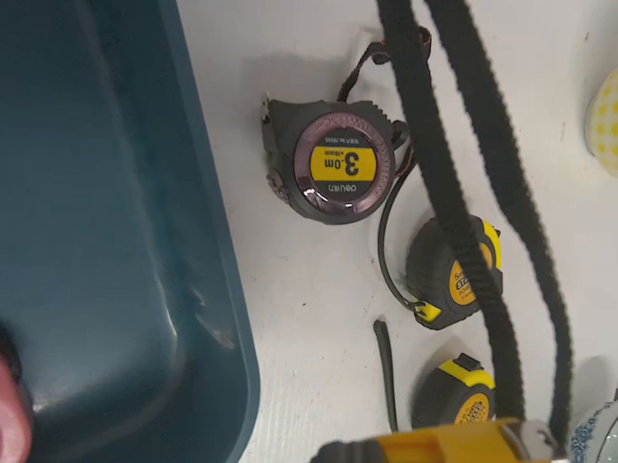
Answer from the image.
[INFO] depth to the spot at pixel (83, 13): 20.0 centimeters
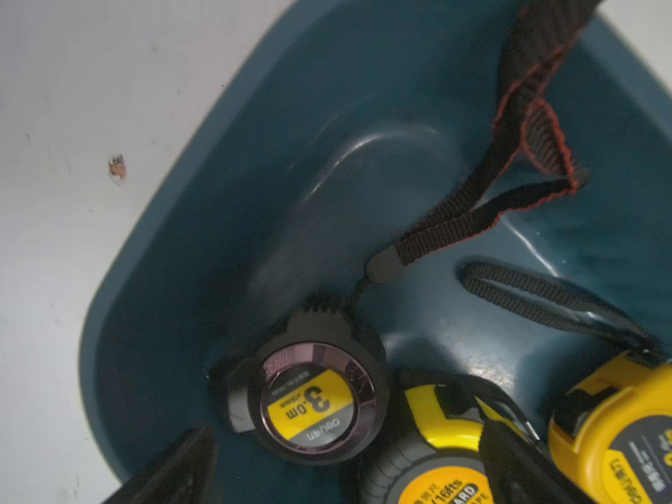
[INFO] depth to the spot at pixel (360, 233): 13.6 centimeters
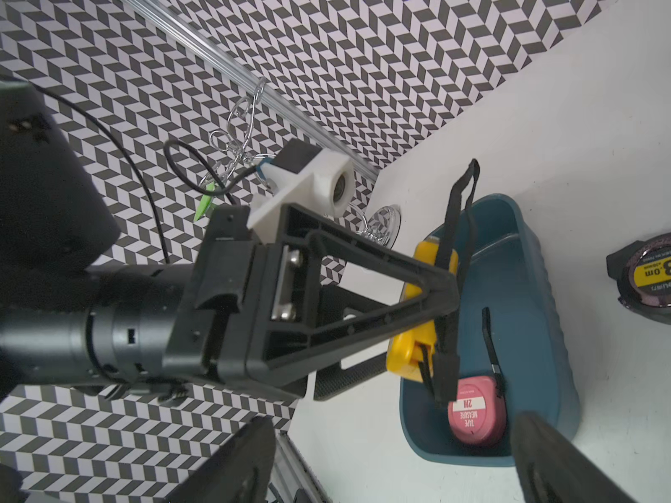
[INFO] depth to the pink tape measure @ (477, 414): 24.5 centimeters
